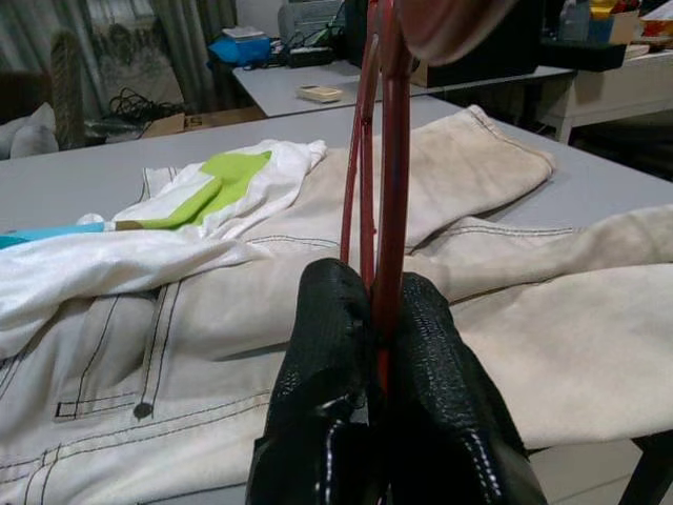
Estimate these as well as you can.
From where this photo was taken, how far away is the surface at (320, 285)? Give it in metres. 0.075 m.
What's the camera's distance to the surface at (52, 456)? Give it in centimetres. 19.4 cm.
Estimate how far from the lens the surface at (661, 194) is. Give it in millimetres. 400 mm.
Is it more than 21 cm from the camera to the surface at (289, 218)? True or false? True.
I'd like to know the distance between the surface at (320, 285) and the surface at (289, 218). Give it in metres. 0.303 m.
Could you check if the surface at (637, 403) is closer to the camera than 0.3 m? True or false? True.
